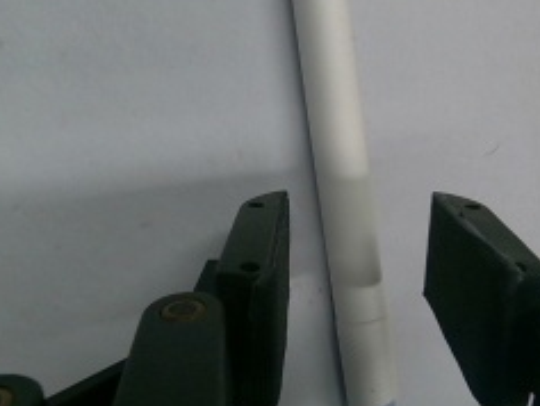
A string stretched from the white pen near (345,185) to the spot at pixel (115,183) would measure 5.1 cm.
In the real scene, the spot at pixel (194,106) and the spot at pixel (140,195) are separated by 2.2 cm, point to point.
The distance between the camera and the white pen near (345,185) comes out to 11.8 cm.
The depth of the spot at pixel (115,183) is 10.3 cm.
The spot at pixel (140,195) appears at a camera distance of 10.5 cm.
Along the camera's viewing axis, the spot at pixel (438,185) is 13.3 cm out.
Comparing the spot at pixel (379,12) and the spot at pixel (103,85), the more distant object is the spot at pixel (379,12).
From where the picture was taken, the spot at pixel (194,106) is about 11.0 cm away.
